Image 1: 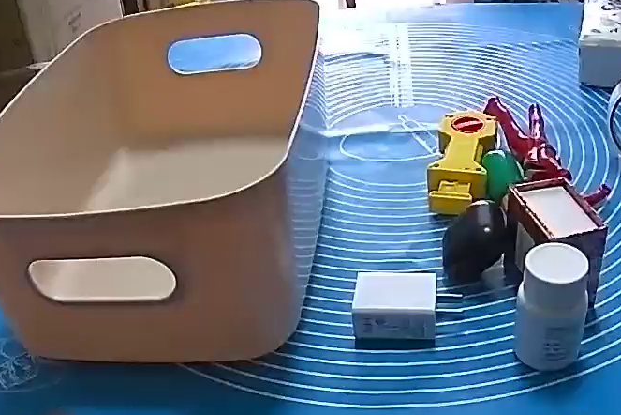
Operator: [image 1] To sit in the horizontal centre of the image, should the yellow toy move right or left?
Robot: left
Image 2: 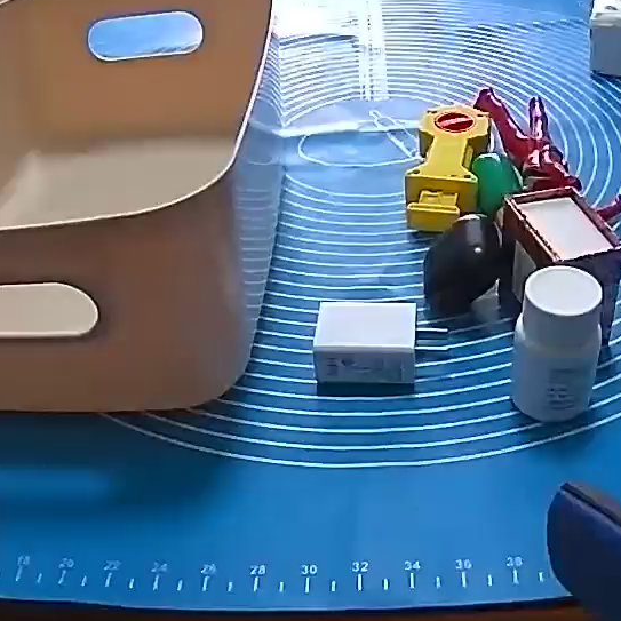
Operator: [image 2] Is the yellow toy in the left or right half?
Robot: right
